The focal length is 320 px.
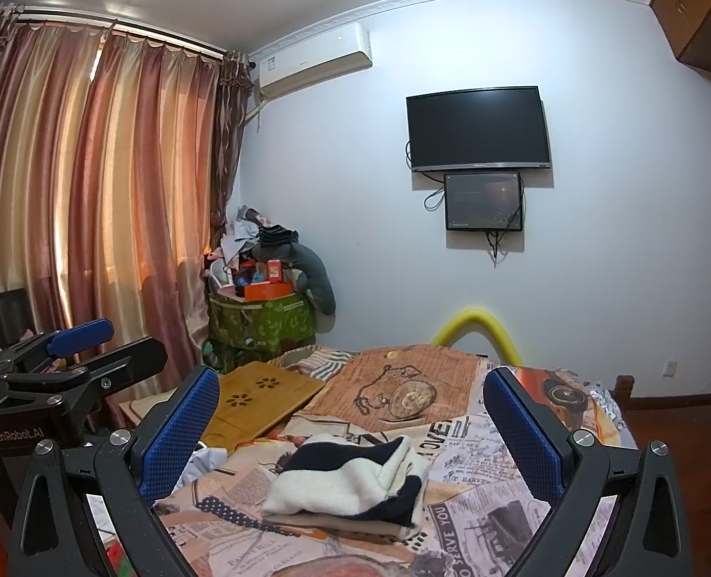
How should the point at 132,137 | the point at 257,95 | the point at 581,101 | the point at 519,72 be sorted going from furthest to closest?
the point at 257,95, the point at 132,137, the point at 519,72, the point at 581,101

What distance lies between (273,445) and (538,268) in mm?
1434

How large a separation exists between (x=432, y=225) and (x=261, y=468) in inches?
57.10

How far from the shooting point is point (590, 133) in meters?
1.136

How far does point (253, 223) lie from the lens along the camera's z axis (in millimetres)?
2052

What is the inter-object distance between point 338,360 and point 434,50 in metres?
1.771

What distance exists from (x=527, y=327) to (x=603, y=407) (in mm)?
904

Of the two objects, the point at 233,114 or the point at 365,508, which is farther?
the point at 233,114

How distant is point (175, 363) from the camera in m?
1.615

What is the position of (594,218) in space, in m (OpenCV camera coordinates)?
(1.196, -0.343, 1.221)

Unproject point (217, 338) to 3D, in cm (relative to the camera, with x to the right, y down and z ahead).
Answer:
(-90.1, 33.2, 191.4)

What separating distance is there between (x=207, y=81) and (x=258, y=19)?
0.611 metres

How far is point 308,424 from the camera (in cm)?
71.3

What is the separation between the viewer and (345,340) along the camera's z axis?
2.019 meters

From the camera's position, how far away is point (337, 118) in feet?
5.893

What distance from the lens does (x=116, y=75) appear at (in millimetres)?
1133

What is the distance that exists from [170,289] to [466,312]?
5.546ft

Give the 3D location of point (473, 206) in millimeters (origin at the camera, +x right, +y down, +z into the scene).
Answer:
(580, -402, 1447)

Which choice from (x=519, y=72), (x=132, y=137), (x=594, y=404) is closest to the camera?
(x=594, y=404)

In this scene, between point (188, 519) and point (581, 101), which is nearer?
point (188, 519)

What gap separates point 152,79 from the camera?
1387 millimetres

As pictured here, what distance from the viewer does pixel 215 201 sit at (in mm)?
2051

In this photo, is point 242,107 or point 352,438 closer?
point 352,438
